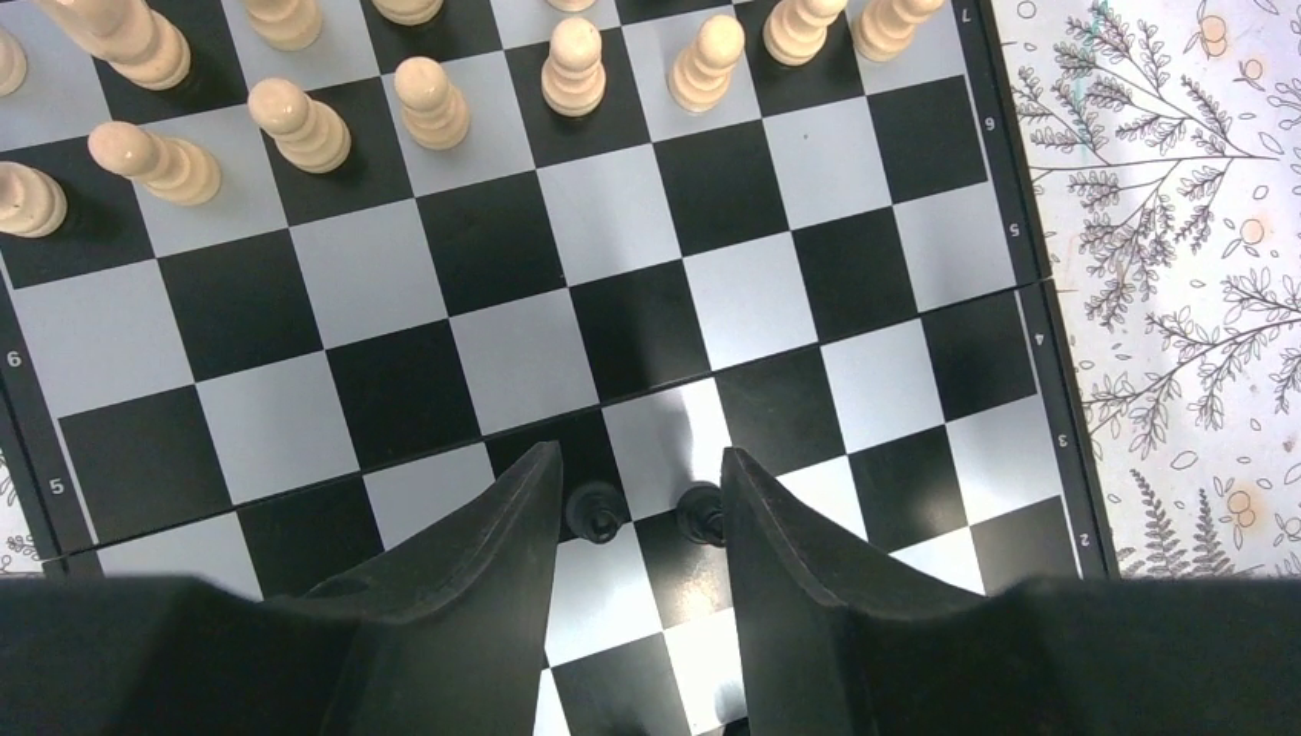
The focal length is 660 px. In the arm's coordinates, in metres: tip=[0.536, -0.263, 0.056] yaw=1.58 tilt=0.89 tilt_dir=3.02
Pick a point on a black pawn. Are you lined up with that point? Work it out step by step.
Black pawn: pixel (697, 512)
Going straight down, the gripper lands at: (628, 446)
Gap right in the image ~ 0.017 m
Gap up in the image ~ -0.017 m
Image right, in the arm's axes = (cos(yaw), sin(yaw)) = (cos(1.58), sin(1.58)) = (-0.009, 1.000)
Image up, in the arm's axes = (-sin(yaw), cos(yaw)) = (-1.000, -0.009)
Move = gap right * image right + gap up * image up = 0.017 * (-0.009, 1.000) + (-0.017) * (-1.000, -0.009) = (0.017, 0.017) m
Target = tip + move = (0.536, -0.263) + (0.017, 0.017) = (0.553, -0.246) m
Length of the move = sqrt(0.017**2 + 0.017**2) = 0.024 m
Lined up (within 0.02 m)? 0.024 >= 0.02, so no
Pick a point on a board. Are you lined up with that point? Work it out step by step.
Board: pixel (652, 284)
Going straight down, the gripper lands at: (628, 446)
Gap right in the image ~ 0.005 m
Gap up in the image ~ 0.043 m
Image right, in the arm's axes = (cos(yaw), sin(yaw)) = (cos(1.58), sin(1.58)) = (-0.009, 1.000)
Image up, in the arm's axes = (-sin(yaw), cos(yaw)) = (-1.000, -0.009)
Move = gap right * image right + gap up * image up = 0.005 * (-0.009, 1.000) + 0.043 * (-1.000, -0.009) = (-0.043, 0.005) m
Target = tip + move = (0.536, -0.263) + (-0.043, 0.005) = (0.493, -0.258) m
Length of the move = sqrt((-0.043)**2 + 0.005**2) = 0.043 m
Lined up (within 0.02 m)? 0.043 >= 0.02, so no
